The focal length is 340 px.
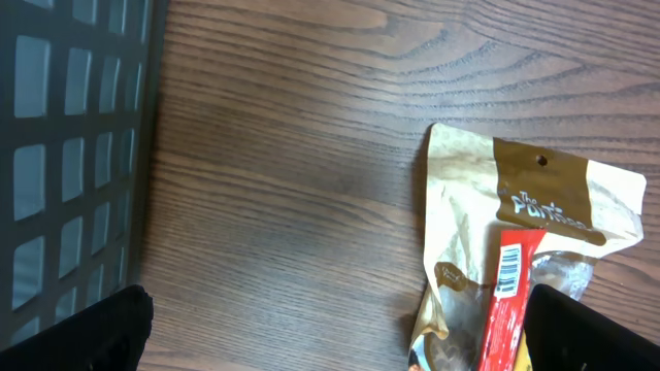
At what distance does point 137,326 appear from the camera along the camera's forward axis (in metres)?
0.084

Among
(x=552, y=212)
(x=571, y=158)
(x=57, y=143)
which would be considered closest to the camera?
(x=57, y=143)

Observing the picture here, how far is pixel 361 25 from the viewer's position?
0.220m

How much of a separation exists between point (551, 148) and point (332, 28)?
174 mm

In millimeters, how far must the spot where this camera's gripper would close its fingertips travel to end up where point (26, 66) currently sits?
123

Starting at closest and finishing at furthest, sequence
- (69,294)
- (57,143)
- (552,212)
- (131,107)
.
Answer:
(57,143), (69,294), (131,107), (552,212)

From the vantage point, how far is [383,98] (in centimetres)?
23.0

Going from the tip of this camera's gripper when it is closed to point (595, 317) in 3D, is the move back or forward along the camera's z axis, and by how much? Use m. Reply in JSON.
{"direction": "back", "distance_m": 0.025}

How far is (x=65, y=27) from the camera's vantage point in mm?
123

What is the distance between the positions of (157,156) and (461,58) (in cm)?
22.3

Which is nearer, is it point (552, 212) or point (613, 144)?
point (552, 212)

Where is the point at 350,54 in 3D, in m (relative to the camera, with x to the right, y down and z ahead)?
(0.013, -0.089, 0.224)

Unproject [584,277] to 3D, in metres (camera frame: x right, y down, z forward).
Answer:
(0.171, 0.061, 0.223)

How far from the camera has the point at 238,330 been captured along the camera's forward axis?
0.269m

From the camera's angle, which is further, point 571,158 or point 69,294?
point 571,158

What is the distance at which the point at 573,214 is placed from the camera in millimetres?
214

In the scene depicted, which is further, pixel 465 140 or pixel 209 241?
pixel 209 241

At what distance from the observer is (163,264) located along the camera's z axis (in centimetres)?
25.8

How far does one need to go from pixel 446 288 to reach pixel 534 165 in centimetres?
10.3

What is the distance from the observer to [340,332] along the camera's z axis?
26.7 cm

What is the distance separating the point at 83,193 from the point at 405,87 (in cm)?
19.5

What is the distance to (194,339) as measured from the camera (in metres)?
0.272

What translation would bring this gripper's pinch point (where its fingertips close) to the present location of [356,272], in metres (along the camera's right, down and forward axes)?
(0.020, 0.032, 0.161)

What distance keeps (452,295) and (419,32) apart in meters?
0.180

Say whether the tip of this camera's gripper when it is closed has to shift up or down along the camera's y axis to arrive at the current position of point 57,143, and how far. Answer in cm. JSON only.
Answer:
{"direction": "up", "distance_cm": 5.1}

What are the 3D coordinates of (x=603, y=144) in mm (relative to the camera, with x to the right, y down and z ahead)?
(192, -30, 233)

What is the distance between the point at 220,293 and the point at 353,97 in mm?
180
